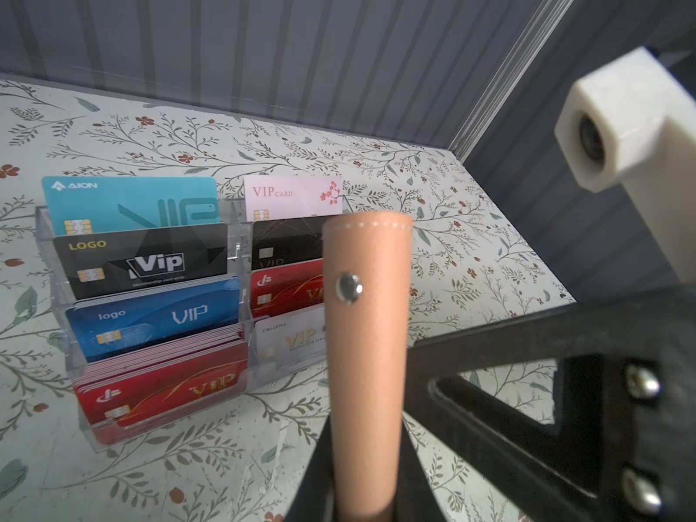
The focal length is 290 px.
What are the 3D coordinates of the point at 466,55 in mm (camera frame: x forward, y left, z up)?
(571, -237, 382)

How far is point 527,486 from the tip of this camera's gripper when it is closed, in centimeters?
4.7

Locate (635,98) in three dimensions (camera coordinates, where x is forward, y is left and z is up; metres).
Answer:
(0.082, -0.085, 0.045)

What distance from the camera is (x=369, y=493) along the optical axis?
63 millimetres

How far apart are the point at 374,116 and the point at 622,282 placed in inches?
21.27

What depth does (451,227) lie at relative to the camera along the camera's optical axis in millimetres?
498

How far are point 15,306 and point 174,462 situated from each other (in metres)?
0.157

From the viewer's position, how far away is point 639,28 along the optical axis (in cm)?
44.6

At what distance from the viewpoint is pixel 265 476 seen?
21.1 centimetres

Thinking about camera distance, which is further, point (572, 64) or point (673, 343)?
point (572, 64)

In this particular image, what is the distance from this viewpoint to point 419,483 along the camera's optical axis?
0.065 meters

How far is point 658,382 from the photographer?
0.191ft

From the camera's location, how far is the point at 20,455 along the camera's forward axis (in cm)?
18.0

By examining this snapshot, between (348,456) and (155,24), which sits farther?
(155,24)

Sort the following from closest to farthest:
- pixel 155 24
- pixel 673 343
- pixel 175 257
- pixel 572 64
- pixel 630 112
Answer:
pixel 673 343
pixel 630 112
pixel 175 257
pixel 155 24
pixel 572 64

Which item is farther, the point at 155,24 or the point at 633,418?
the point at 155,24

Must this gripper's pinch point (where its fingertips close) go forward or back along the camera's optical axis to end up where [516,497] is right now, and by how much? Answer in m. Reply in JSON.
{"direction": "back", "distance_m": 0.020}

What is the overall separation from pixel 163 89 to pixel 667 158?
55.5cm

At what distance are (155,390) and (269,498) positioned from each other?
0.103 metres

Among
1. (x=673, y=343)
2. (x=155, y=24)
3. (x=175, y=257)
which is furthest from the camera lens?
(x=155, y=24)

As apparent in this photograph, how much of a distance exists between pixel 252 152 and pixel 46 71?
25.9cm

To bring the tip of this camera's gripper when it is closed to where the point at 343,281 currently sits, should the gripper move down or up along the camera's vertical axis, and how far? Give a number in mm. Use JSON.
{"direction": "up", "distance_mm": 47}

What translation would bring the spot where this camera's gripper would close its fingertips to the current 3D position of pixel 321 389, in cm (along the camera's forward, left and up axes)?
(16.6, 2.7, -5.5)

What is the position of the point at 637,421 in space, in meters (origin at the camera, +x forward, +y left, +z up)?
(0.061, -0.064, -0.033)

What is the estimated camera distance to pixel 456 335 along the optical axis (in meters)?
0.089

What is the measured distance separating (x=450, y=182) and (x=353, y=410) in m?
0.601

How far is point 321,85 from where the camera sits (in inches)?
20.54
